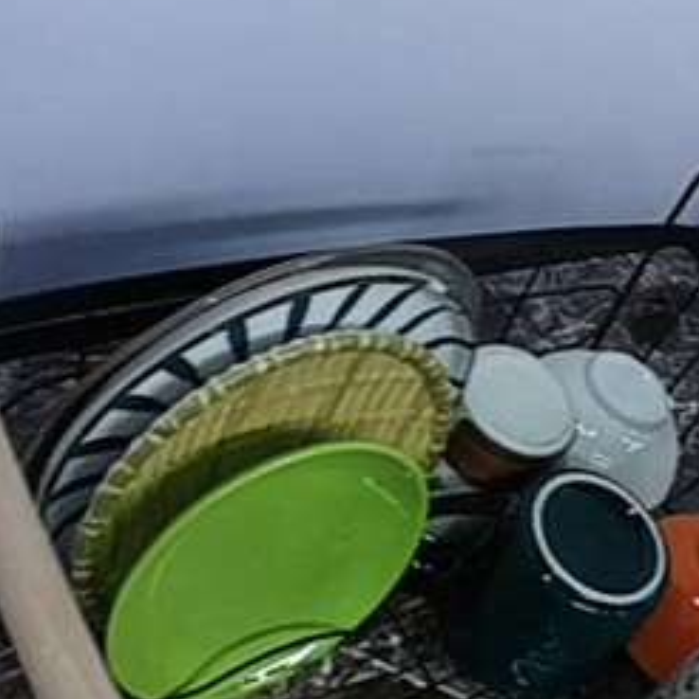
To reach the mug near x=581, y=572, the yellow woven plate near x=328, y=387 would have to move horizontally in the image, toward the right.
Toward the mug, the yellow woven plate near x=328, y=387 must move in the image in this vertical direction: down.
